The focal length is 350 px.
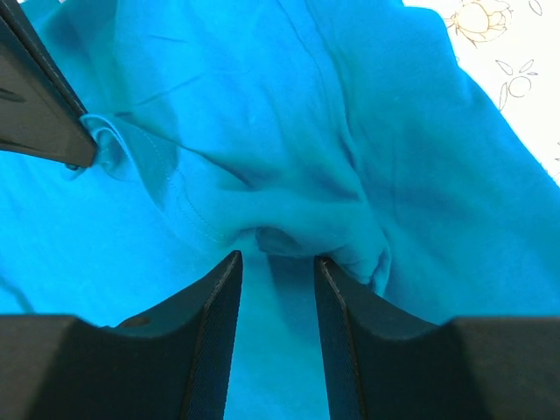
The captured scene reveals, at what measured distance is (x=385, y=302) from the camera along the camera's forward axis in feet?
0.30

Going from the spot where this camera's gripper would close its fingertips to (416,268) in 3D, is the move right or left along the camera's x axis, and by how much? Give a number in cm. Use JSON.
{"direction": "right", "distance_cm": 5.7}

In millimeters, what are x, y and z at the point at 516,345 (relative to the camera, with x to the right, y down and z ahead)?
(22, 12, 32)

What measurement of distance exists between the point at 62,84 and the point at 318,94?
106mm

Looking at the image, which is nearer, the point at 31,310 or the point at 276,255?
the point at 276,255

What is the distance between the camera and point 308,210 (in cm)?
14.3

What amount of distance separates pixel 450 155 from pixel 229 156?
0.10 metres

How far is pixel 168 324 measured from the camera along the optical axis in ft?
0.24

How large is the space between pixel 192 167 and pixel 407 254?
0.11 meters

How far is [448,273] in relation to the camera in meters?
0.14

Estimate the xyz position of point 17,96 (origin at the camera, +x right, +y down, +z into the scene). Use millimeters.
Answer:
(-99, -44, 128)

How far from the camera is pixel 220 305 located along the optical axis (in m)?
0.10

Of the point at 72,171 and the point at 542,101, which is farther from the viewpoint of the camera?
the point at 72,171

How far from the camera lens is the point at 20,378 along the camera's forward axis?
0.100ft

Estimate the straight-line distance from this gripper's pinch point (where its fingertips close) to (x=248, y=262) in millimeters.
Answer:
26

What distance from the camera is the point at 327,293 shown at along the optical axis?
0.352 feet

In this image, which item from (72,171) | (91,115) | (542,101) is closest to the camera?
(542,101)

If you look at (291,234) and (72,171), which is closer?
(291,234)

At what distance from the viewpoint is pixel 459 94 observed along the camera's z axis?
0.429 ft

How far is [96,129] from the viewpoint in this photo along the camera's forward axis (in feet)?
0.50

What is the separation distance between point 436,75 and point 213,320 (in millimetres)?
120

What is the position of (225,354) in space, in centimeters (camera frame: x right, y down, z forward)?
(-1.7, 4.3, 10.5)

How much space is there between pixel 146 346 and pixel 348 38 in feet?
0.44

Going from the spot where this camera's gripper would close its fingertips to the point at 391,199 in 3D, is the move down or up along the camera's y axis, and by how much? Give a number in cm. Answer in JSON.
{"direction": "up", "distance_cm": 2.5}

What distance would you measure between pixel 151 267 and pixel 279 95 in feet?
0.39

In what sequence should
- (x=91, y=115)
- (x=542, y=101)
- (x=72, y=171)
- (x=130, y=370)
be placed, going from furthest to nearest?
(x=72, y=171), (x=91, y=115), (x=542, y=101), (x=130, y=370)

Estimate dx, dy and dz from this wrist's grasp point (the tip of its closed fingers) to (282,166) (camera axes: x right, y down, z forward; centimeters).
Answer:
(0.2, -4.0, 0.6)
